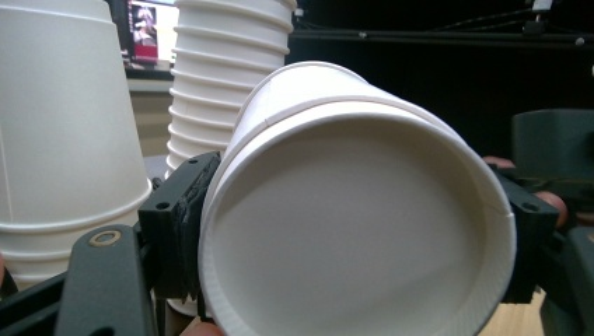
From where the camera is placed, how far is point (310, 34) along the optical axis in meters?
1.23

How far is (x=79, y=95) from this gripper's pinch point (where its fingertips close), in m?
0.13

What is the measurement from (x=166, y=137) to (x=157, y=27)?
72.4cm

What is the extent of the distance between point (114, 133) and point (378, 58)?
115.0 centimetres

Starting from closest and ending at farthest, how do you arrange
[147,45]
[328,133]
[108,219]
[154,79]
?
[328,133] < [108,219] < [154,79] < [147,45]

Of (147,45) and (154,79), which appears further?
(147,45)

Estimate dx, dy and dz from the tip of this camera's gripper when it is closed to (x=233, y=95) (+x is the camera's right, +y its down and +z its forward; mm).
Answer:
(-53, -57, 96)

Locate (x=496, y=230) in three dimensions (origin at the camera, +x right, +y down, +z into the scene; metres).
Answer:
(0.047, 0.015, 0.071)

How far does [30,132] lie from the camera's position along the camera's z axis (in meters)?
0.14

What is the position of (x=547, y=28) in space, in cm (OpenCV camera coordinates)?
(76.4, -42.6, 92.1)

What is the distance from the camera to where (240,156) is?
2.63 inches

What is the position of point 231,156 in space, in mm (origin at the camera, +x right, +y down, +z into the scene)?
(-15, -3, 69)

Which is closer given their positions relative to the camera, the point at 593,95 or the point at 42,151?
the point at 42,151

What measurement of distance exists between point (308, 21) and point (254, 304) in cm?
139.5

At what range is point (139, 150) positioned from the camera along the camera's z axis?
190 millimetres

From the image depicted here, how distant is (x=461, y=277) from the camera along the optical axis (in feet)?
0.25

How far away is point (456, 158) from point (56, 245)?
18.2cm

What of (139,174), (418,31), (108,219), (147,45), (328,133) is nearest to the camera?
(328,133)

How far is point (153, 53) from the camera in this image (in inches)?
73.77

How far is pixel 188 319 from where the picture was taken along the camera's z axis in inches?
10.36

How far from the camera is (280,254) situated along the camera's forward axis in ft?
0.24

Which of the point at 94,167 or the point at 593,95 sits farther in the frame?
the point at 593,95

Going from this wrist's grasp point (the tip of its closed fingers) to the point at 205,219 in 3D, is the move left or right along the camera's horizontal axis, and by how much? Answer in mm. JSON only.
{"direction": "left", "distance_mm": 30}

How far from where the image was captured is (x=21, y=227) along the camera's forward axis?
0.14 m

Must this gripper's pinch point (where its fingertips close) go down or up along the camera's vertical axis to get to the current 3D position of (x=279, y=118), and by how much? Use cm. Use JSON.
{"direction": "up", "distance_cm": 1.9}

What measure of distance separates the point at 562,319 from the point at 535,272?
11 mm
